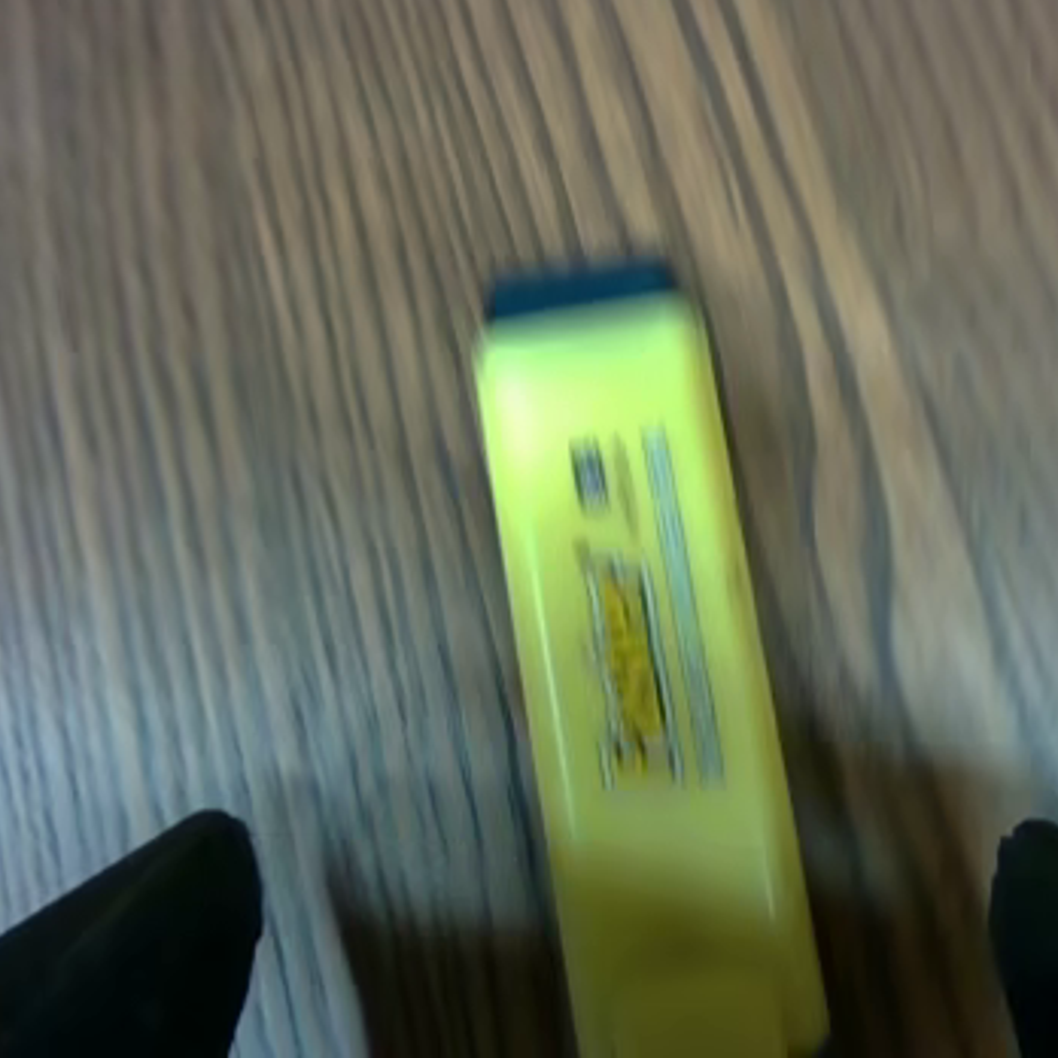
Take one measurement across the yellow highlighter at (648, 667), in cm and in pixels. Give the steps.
Actual span ≈ 2.4 cm
Endpoints: (525, 687), (762, 650)
Apparent span = √((762 − 525)² + (687 − 650)²) = 240 px
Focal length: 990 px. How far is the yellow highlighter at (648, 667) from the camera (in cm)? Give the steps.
Depth = focal length × actual span ÷ apparent span = 990 × 2.4 ÷ 240 = 9.9 cm
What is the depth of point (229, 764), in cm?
11.2
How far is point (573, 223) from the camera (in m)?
0.122
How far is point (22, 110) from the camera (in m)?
0.128
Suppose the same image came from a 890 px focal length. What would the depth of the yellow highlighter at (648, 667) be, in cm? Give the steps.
Depth = focal length × actual span ÷ apparent span = 890 × 2.4 ÷ 240 = 8.9 cm
